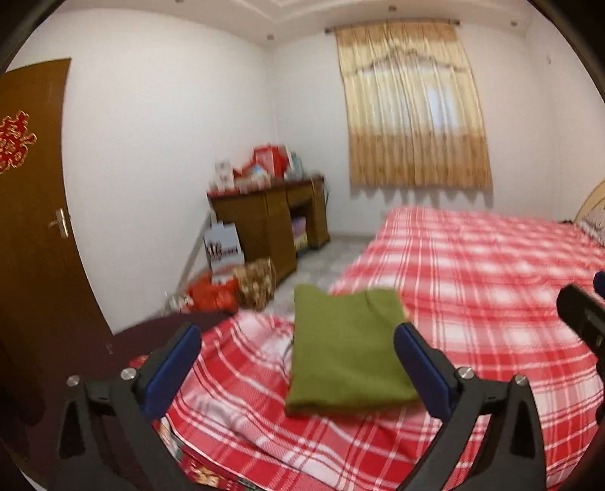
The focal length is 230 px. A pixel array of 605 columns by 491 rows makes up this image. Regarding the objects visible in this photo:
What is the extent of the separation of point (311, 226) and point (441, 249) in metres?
1.728

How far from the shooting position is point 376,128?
1.950 meters

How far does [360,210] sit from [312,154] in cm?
83.6

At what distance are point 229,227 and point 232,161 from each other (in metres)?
0.690

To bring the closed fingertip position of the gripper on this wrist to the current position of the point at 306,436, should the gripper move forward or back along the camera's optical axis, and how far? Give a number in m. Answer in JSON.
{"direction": "forward", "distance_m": 0.085}

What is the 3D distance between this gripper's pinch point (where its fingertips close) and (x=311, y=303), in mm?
300

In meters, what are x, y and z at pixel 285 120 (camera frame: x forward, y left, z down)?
(2.409, 0.109, -1.635)

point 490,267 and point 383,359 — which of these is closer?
point 383,359

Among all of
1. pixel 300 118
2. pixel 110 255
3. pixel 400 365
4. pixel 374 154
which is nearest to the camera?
pixel 400 365

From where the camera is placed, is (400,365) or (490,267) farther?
(490,267)

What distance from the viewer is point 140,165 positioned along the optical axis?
3.993 feet

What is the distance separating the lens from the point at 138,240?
129.3 cm

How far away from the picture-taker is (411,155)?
1.877 metres

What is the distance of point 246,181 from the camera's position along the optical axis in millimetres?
1674

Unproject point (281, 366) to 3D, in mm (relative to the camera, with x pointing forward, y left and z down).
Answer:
(322, 20, 165)

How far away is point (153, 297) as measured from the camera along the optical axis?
142.4cm

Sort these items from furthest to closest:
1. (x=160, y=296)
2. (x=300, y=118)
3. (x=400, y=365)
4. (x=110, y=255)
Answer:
1. (x=300, y=118)
2. (x=160, y=296)
3. (x=110, y=255)
4. (x=400, y=365)

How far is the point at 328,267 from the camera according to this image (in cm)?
204.8

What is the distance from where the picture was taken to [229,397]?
0.280 metres

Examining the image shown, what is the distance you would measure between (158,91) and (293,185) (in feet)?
4.649

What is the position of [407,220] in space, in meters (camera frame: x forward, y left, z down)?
(1.103, -0.589, -0.192)

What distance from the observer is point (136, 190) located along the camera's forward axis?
1.228m

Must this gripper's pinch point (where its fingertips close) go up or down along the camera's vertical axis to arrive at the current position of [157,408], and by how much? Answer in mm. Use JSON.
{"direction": "down", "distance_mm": 21}

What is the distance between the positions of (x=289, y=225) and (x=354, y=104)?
1.479 m

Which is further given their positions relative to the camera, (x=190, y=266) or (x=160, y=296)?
(x=190, y=266)

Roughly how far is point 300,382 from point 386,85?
2.543m

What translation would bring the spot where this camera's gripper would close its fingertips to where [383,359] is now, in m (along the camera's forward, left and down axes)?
(0.147, -0.122, 0.105)
